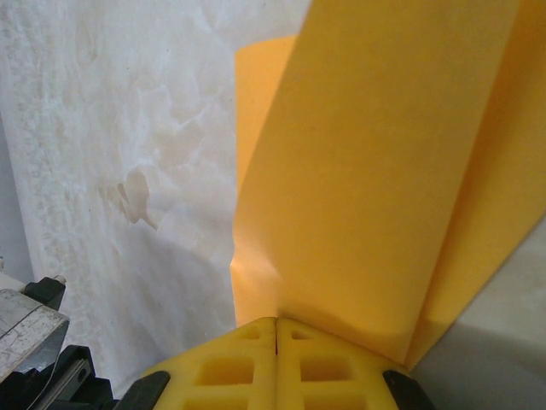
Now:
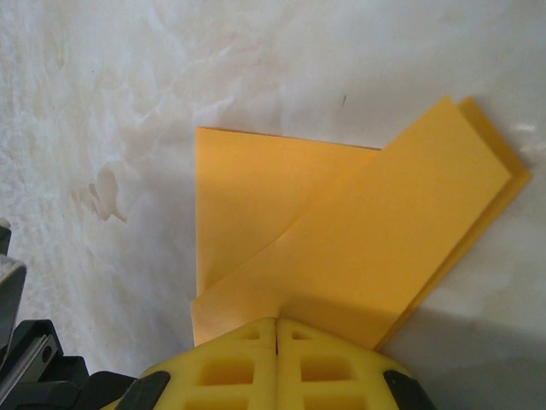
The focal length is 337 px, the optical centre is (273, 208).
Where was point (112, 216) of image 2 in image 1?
[141, 220]
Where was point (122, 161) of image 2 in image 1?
[155, 167]
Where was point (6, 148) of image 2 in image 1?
[34, 132]
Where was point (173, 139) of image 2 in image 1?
[215, 153]
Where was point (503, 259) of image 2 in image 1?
out of view
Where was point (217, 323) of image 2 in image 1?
hidden
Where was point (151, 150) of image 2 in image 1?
[189, 161]
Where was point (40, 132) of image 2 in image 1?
[69, 123]
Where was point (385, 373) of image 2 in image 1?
on the gripper
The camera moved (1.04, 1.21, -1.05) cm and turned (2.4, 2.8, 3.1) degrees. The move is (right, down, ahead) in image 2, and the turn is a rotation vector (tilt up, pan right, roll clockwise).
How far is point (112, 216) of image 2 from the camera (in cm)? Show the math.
In image 1: (141, 220)
Lens distortion: small
Without the rotation = (141, 220) rotated by (-2.4, -2.8, -3.1) degrees = (122, 242)
Parallax in y = 242 − 216 = 26 px
Pixels from centre = 242 − 208 = 34 px
Depth = (focal length × move down − pixels from centre × move ahead) / parallax = (337 × 1.21 − 34 × (-1.05)) / 26 = (407.77 − (-35.7)) / 26 = 443.47 / 26 = 17.1 cm
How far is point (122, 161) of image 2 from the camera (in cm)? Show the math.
In image 1: (155, 167)
Lens distortion: small
Without the rotation = (155, 167) rotated by (-2.4, -2.8, -3.1) degrees = (135, 188)
Parallax in y = 188 − 161 = 27 px
Pixels from centre = 188 − 208 = -20 px
Depth = (focal length × move down − pixels from centre × move ahead) / parallax = (337 × 1.21 − (-20) × (-1.05)) / 27 = (407.77 − 21) / 27 = 386.77 / 27 = 14.3 cm
